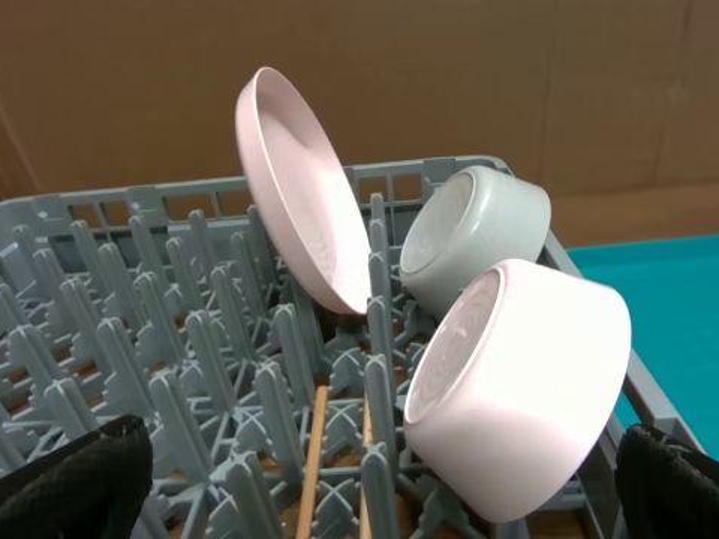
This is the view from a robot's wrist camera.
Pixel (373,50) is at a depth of 0.525 metres.
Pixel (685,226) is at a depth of 0.481 metres.
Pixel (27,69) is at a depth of 0.581 metres.
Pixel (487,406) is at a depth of 0.172 metres.
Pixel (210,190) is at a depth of 0.470 metres.
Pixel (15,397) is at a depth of 0.370 metres.
